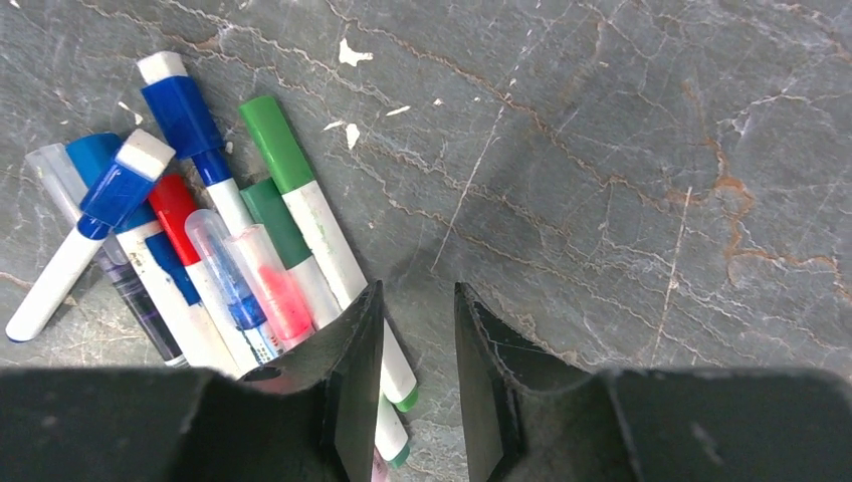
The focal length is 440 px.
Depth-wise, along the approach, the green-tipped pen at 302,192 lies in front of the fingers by 2.1 cm.
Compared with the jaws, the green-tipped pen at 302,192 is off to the left.
